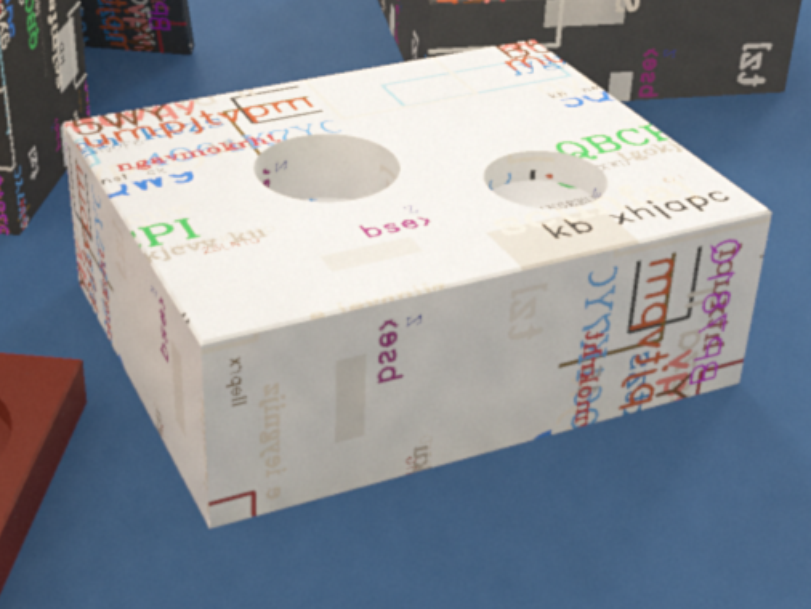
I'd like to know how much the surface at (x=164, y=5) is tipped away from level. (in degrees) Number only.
73
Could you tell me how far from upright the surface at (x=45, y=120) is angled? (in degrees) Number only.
0
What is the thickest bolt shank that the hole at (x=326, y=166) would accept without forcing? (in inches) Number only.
1
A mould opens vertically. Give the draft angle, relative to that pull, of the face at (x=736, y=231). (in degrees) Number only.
0
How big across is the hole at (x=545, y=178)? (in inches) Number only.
1
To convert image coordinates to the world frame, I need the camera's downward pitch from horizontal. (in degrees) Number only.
33
